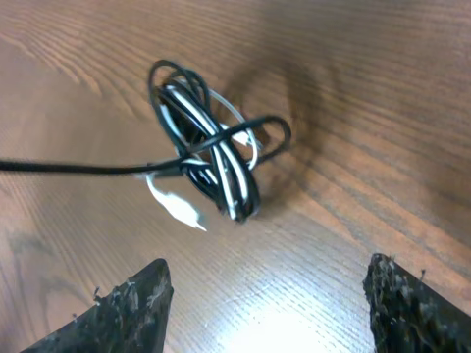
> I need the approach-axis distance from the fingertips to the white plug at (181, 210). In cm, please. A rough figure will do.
Around 17 centimetres forward.
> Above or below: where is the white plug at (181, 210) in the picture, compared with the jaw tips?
The white plug at (181, 210) appears above the jaw tips in the picture.
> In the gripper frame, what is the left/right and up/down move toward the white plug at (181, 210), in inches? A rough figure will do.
Go 3 inches to the left and 3 inches down.
